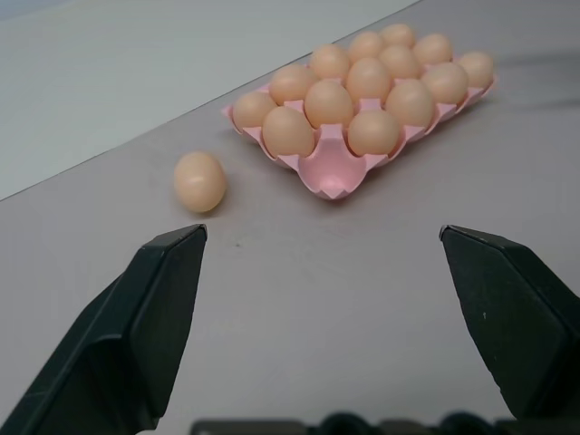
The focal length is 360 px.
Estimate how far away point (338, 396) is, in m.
0.18
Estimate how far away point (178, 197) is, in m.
0.27
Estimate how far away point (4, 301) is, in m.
0.22
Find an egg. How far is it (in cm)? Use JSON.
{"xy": [200, 183], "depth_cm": 24.7}
